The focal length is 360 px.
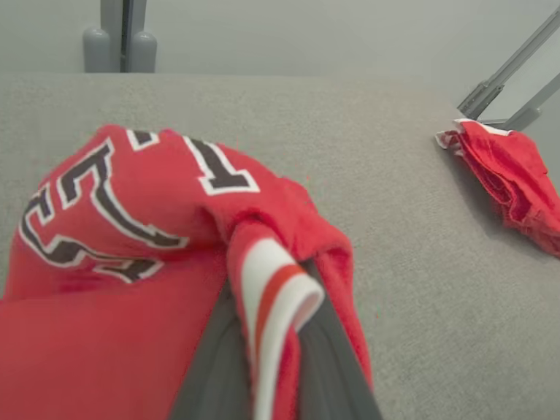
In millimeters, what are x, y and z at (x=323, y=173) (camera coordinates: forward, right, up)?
(324, 39, 33)

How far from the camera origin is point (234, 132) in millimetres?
318

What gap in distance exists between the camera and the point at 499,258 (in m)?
0.351

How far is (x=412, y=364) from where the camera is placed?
0.806 ft

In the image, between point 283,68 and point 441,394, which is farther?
point 283,68

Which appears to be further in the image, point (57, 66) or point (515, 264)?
point (57, 66)

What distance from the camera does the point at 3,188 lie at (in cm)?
21.4

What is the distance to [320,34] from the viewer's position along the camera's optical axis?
2.216 ft

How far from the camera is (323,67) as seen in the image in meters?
0.749

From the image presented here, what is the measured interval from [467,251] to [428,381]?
145mm

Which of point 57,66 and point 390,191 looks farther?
point 57,66

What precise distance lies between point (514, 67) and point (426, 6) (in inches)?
16.11

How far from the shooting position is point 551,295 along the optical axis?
0.353 meters

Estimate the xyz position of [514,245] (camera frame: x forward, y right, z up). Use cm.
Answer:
(37.6, 25.2, -3.8)

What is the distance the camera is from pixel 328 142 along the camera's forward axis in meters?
0.358

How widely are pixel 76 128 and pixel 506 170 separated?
1.341ft

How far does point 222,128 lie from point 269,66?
1.431ft
